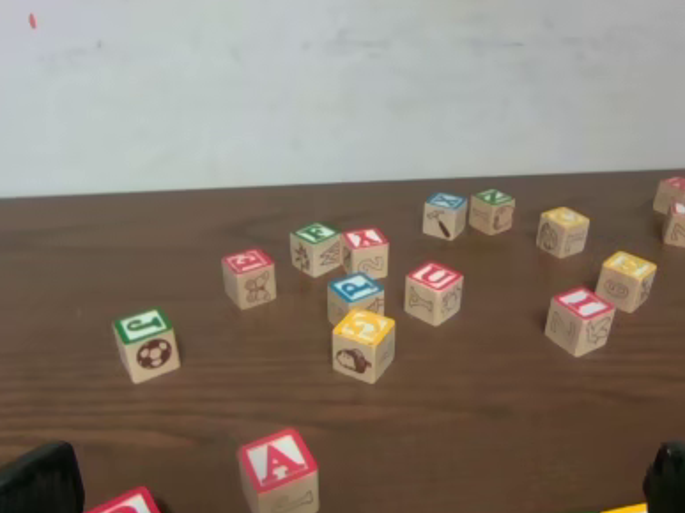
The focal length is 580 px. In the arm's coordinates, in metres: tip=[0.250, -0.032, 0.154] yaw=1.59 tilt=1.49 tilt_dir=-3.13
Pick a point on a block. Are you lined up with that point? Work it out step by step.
Block: at (278, 473)
Where the gripper would land, going straight down: below the image
Gap right in the image ≈ -0.033 m
Gap up in the image ≈ 0.113 m
Image right, in the arm's axes = (cos(yaw), sin(yaw)) = (cos(1.59), sin(1.59)) = (-0.019, 1.000)
Image up, in the arm's axes = (-sin(yaw), cos(yaw)) = (-1.000, -0.019)
Move = gap right · image right + gap up · image up = -0.033 · (-0.019, 1.000) + 0.113 · (-1.000, -0.019) = (-0.112, -0.035) m
Goal = tip + move = (0.250, -0.032) + (-0.112, -0.035) = (0.138, -0.067) m
Distance to move = √((-0.112)² + (-0.035)²) = 0.117 m
Lined up (within 0.02 m)? 0.117 ≥ 0.02, so no
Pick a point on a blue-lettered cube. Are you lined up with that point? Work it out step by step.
Blue-lettered cube: at (353, 290)
Where the gripper would land, going straight down: below the image
Gap right in the image ≈ 0.000 m
Gap up in the image ≈ 0.260 m
Image right, in the arm's axes = (cos(yaw), sin(yaw)) = (cos(1.59), sin(1.59)) = (-0.019, 1.000)
Image up, in the arm's axes = (-sin(yaw), cos(yaw)) = (-1.000, -0.019)
Move = gap right · image right + gap up · image up = 0.000 · (-0.019, 1.000) + 0.260 · (-1.000, -0.019) = (-0.260, -0.005) m
Goal = tip + move = (0.250, -0.032) + (-0.260, -0.005) = (-0.010, -0.037) m
Distance to move = √((-0.260)² + (-0.005)²) = 0.260 m
Lined up (within 0.02 m)? 0.260 ≥ 0.02, so no
